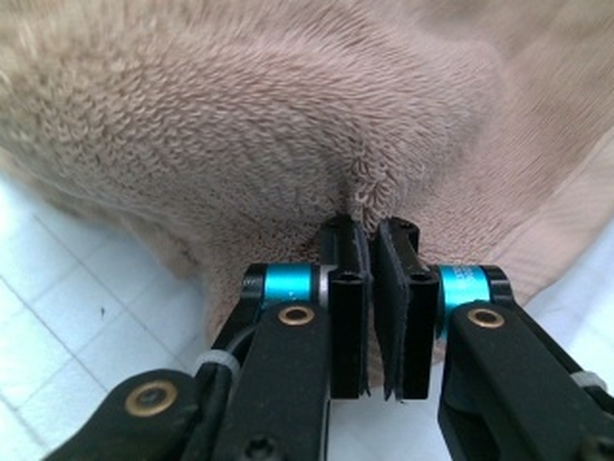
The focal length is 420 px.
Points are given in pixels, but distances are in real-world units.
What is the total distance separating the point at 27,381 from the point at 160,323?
40 mm

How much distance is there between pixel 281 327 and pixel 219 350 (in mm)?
11

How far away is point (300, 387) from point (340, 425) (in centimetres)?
7.9

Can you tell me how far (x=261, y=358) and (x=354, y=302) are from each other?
25mm

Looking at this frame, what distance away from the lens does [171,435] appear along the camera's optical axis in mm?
52

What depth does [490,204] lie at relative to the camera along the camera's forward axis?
14.9 centimetres

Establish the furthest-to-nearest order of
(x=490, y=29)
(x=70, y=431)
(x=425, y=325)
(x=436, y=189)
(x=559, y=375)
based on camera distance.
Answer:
(x=490, y=29), (x=436, y=189), (x=70, y=431), (x=425, y=325), (x=559, y=375)

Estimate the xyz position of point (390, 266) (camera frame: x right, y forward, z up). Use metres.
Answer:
(0.017, 0.086, -0.007)

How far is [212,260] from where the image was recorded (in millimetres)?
124

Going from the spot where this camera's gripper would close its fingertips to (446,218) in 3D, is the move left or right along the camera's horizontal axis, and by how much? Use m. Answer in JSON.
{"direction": "right", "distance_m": 0.033}

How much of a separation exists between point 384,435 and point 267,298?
71mm

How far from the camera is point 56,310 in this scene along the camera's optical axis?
136mm

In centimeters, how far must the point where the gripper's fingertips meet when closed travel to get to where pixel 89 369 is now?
8.9

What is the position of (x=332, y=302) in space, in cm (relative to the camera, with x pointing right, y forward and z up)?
(0.5, 8.1, -1.4)

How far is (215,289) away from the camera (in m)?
0.120

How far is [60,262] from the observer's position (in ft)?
0.467

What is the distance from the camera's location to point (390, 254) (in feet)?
0.288

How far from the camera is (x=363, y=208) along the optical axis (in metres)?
0.117

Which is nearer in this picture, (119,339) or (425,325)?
(425,325)

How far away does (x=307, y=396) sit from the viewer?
0.179 ft

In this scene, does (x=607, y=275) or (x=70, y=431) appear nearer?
(x=70, y=431)

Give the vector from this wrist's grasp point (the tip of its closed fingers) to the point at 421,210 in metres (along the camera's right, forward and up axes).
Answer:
(0.024, 0.028, 0.014)

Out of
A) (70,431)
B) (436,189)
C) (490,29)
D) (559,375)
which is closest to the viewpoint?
(559,375)

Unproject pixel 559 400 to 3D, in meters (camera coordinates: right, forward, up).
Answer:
(0.033, 0.052, -0.022)

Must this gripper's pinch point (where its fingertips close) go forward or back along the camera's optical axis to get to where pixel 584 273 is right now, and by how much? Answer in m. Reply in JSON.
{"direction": "forward", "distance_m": 0.035}

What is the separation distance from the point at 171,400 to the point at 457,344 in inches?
1.78
